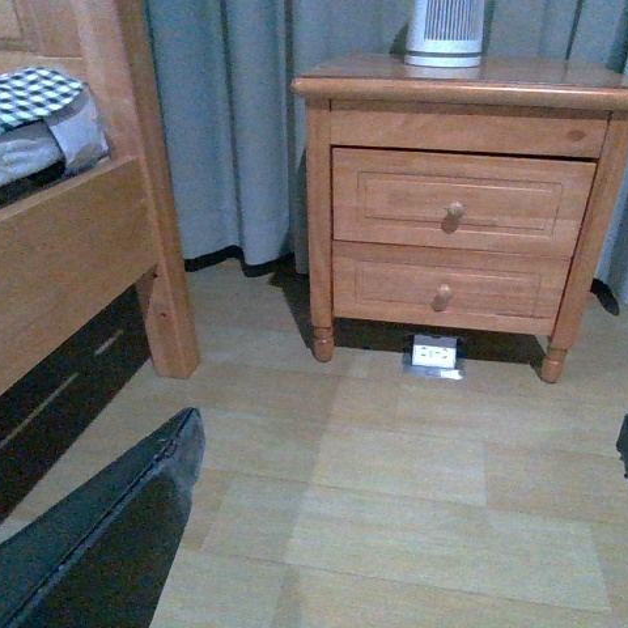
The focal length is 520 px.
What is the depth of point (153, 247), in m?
0.748
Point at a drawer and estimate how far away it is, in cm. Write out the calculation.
Position in the image: (395, 196)
Opposite edges: (333, 191), (584, 210)
Apparent size = √((584 − 333)² + (210 − 191)²) = 252 px
Physical size ≈ 37.0 cm
Depth = focal length × physical size ÷ apparent size = 520 × 37.0 ÷ 252 = 76.3 cm
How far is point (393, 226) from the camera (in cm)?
82.4
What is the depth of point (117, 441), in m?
0.792
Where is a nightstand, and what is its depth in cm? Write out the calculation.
Position in the image: (462, 186)
Opposite edges: (308, 198), (607, 225)
Apparent size = √((607 − 308)² + (225 − 198)²) = 300 px
Physical size ≈ 44.0 cm
Depth = focal length × physical size ÷ apparent size = 520 × 44.0 ÷ 300 = 76.3 cm
